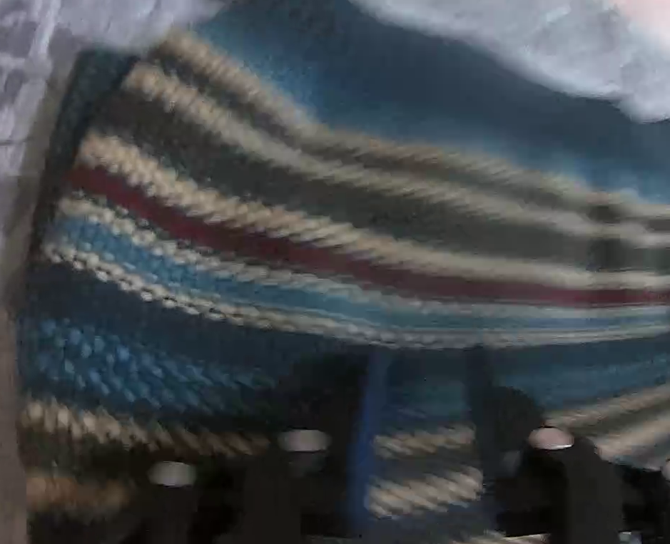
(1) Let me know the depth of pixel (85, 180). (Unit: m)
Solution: approx. 0.116 m
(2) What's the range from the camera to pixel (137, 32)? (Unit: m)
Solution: approx. 0.167 m
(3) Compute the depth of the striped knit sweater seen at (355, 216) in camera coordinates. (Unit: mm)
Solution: approx. 149 mm
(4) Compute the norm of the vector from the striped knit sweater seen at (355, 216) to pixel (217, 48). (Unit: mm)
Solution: approx. 82 mm
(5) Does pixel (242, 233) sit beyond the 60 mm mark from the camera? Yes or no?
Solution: yes
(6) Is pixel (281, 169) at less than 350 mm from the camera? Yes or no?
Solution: yes
